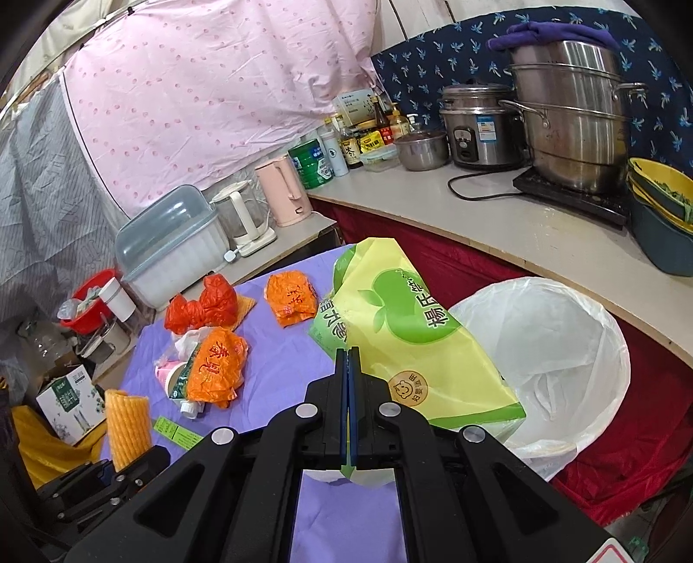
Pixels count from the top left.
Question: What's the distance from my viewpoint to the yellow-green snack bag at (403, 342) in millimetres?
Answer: approx. 125 millimetres

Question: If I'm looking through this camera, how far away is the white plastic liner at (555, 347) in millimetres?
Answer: approx. 334 millimetres

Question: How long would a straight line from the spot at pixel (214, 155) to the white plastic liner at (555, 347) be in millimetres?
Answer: approx. 1149 millimetres

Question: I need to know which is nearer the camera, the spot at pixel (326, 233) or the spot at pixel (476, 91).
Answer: the spot at pixel (476, 91)

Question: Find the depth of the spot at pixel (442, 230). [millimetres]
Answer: approx. 486 millimetres

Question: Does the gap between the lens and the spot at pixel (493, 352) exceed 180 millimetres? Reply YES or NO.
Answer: YES

